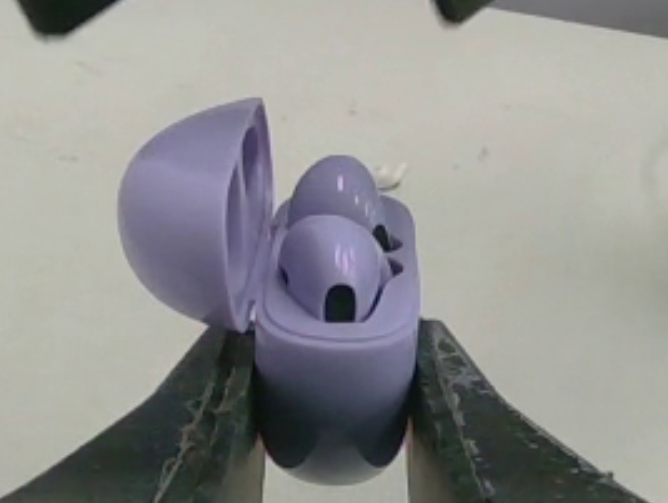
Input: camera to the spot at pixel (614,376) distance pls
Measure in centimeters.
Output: 49.6 centimeters
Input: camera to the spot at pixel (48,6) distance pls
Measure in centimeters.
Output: 17.0 centimeters
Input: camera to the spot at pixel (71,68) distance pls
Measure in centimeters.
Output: 68.3 centimeters
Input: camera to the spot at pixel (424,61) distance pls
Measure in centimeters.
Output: 71.7 centimeters
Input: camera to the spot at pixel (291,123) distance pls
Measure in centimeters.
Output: 64.7 centimeters
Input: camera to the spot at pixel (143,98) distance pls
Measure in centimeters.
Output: 66.1 centimeters
